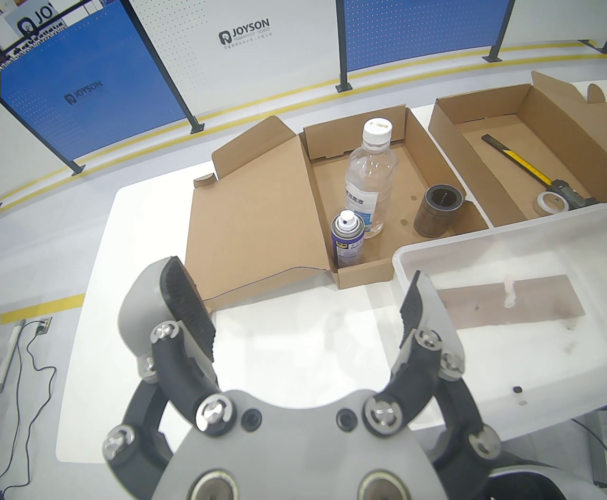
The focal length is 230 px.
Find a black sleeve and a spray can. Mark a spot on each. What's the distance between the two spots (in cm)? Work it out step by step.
Black sleeve: pixel (437, 210), depth ≈ 31.1 cm
Spray can: pixel (348, 239), depth ≈ 29.1 cm
Gap across the image ≈ 13.7 cm
Depth gap = 31.1 - 29.1 = 2.0 cm
Total distance = √(gap across the image² + depth gap²) = √(13.7² + 2.0²) = 13.8 cm
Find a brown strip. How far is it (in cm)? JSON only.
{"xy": [512, 303], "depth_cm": 30.0}
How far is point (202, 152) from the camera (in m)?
2.068
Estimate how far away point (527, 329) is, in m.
0.282
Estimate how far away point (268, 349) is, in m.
0.335
